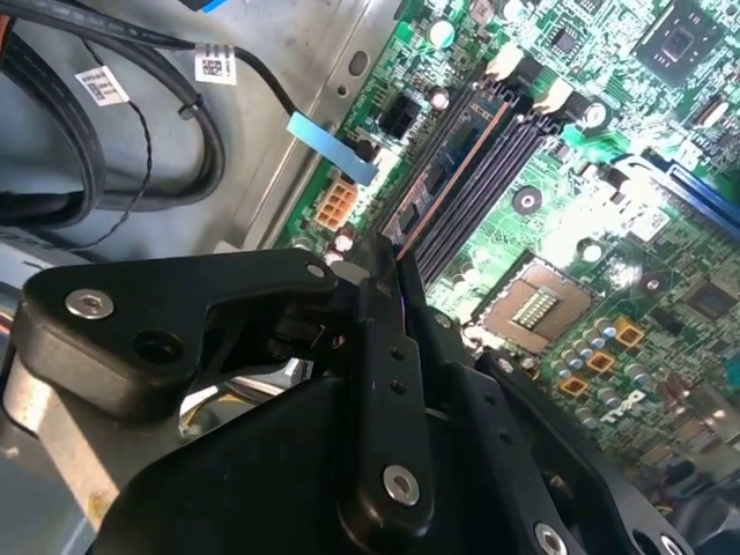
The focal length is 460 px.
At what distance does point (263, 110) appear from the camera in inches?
7.22

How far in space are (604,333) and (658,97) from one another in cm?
10.2

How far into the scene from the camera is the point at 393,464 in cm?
6.5

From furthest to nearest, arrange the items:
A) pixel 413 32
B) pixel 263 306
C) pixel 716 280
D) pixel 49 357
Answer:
pixel 716 280 > pixel 413 32 > pixel 263 306 > pixel 49 357

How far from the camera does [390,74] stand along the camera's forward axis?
0.534 feet

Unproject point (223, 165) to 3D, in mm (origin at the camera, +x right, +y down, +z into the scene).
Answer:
(-61, -46, 190)

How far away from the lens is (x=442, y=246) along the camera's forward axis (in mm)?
190

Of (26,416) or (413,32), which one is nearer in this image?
(26,416)

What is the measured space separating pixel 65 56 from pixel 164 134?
42 mm

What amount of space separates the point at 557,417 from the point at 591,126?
120mm

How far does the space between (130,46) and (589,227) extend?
18.7 cm

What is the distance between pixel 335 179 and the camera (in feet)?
0.57

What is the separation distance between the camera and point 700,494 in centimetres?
20.4

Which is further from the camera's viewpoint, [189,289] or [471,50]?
[471,50]

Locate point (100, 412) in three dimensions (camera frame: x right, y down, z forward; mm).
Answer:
(-39, 20, 66)

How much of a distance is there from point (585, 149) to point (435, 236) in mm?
67

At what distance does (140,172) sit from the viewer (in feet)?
0.64

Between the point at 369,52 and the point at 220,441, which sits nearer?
the point at 220,441

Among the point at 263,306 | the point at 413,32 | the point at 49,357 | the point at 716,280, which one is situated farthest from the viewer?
the point at 716,280

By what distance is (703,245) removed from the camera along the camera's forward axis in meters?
0.20

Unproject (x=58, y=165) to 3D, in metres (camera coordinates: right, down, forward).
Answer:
(-0.130, -0.046, 0.189)

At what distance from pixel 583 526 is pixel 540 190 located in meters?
0.13

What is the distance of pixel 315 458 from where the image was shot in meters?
0.07
